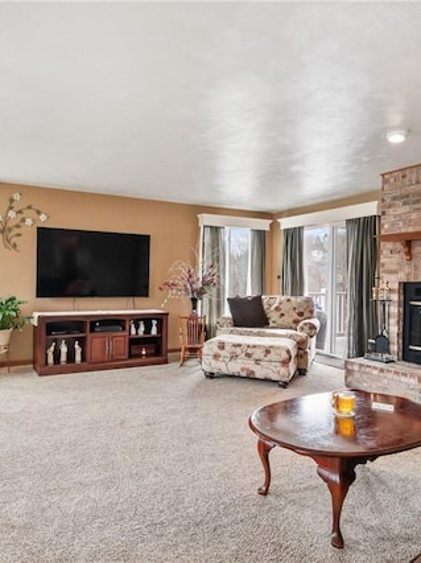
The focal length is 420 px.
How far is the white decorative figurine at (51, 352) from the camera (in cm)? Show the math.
Opposite edges: (51, 342), (50, 366)
Real size: about 28.7 cm
Size in pixels = sqrt((51 - 50)^2 + (366 - 342)^2) = 24 px
Distance = focal length * real size / size in pixels = 420 * 28.7 / 24 = 502.2 cm
